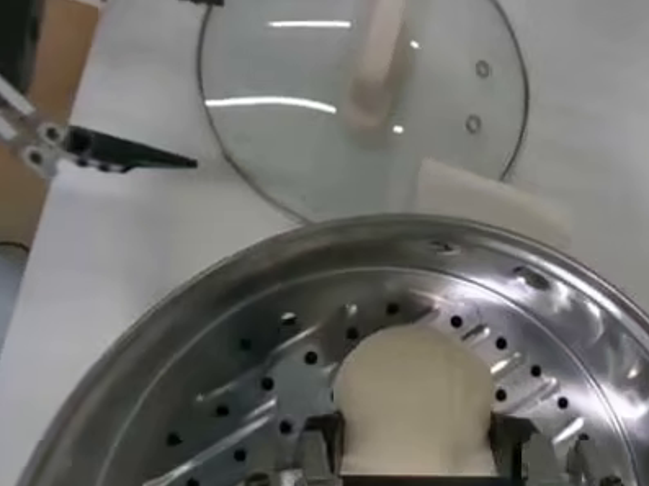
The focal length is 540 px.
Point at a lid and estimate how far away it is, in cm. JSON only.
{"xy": [358, 84], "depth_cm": 38.8}
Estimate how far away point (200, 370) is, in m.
0.252
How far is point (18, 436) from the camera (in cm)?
36.8
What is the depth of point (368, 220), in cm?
21.3
